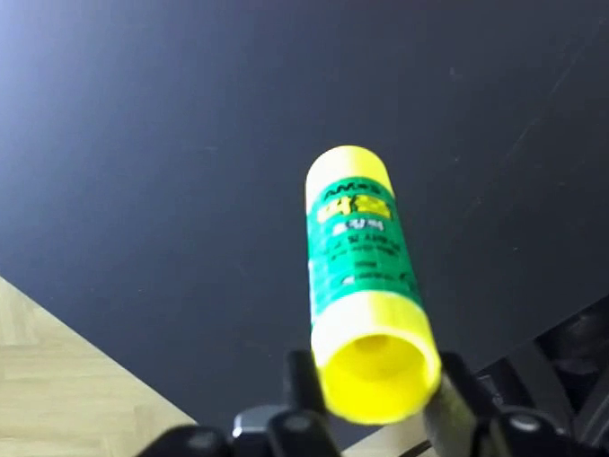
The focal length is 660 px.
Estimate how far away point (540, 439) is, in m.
0.12
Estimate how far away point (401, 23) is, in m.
0.35
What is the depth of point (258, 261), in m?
0.43
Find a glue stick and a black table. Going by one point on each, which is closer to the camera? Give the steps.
Glue stick: at (362, 259), depth ≈ 16.7 cm
Black table: at (110, 211), depth ≈ 40.3 cm
Compare the depths: 16.7 < 40.3
Closer: glue stick
